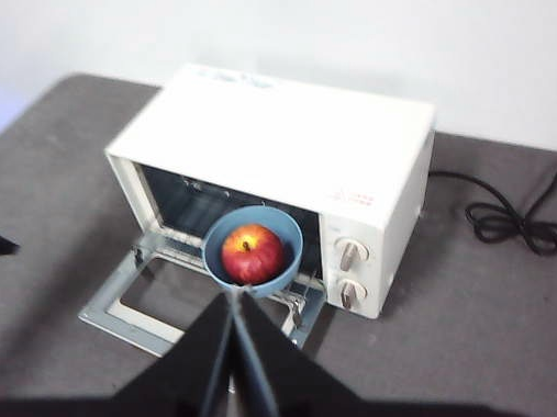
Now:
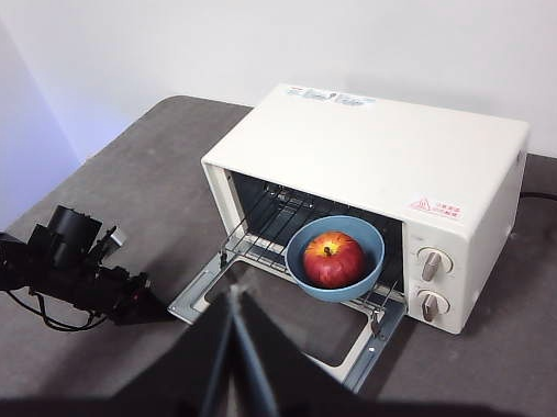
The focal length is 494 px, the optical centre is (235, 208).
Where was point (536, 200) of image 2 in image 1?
[442, 178]
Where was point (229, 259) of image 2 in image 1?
[144, 256]
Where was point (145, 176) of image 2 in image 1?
[47, 166]
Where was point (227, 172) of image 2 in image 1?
[136, 165]
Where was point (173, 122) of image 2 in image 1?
[75, 105]
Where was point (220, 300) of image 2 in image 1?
on the gripper
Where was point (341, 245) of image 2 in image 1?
[259, 239]
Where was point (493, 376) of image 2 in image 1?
[410, 357]
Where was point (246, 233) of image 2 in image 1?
[161, 226]
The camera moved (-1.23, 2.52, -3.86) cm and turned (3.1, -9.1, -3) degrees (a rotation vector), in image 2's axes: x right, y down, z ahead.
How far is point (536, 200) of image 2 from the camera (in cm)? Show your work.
In image 1: (442, 178)
Lens distortion: small
With the camera's turn undone = (442, 178) rotated by (-3.1, 9.1, 3) degrees = (542, 217)
Shift in y = 217 - 200 = 17 px
Pixels from centre = 217 - 208 = 9 px
Depth = (focal length × move down - pixels from centre × move ahead) / shift = (494 × 2.52 - 9 × (-3.86)) / 17 = (1244.88 - (-34.74)) / 17 = 1279.62 / 17 = 75.3 cm
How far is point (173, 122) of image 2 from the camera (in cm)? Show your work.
In image 1: (75, 105)
Lens distortion: small
With the camera's turn undone = (75, 105) rotated by (-3.1, 9.1, 3) degrees = (164, 130)
Shift in x = 164 - 173 = -9 px, too small to triangulate
Depth ≈ 115.3 cm
